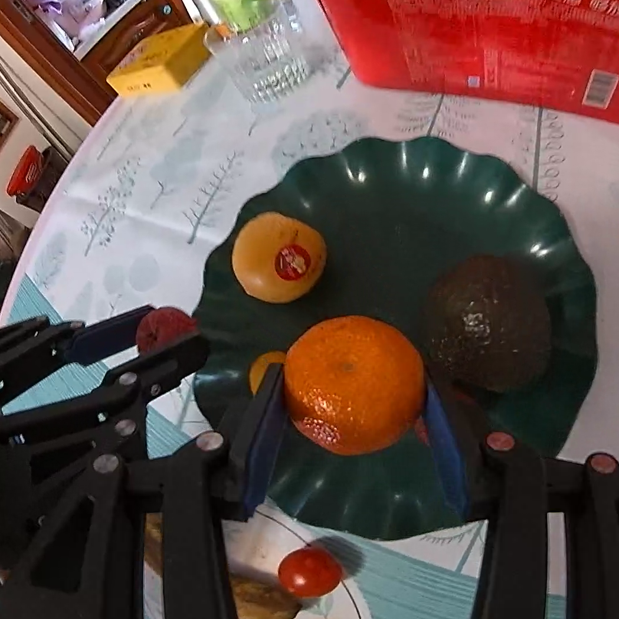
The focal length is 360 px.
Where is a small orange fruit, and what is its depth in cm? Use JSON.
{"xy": [353, 387], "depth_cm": 9.9}
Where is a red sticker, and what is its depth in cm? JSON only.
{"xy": [291, 262], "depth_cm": 19.4}
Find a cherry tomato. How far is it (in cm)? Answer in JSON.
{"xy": [308, 573], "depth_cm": 14.6}
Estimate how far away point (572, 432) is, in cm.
16.3
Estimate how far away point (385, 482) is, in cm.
17.1
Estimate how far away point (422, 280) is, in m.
0.211
